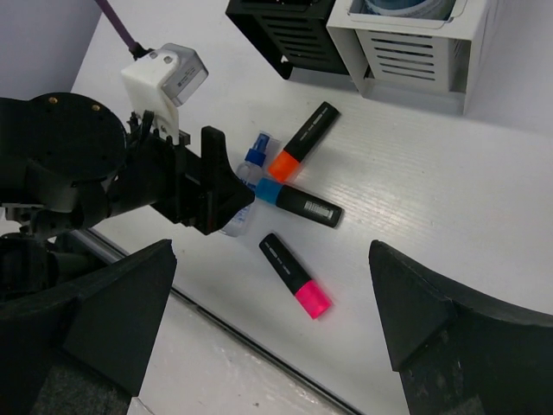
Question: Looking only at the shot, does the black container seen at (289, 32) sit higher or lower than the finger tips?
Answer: The black container seen at (289, 32) is higher in the shot.

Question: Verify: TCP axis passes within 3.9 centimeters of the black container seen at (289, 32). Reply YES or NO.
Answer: YES.

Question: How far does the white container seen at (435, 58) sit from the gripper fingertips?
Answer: Around 8.6 inches, I'd say.

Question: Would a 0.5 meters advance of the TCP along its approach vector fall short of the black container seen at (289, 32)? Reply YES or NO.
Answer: NO.

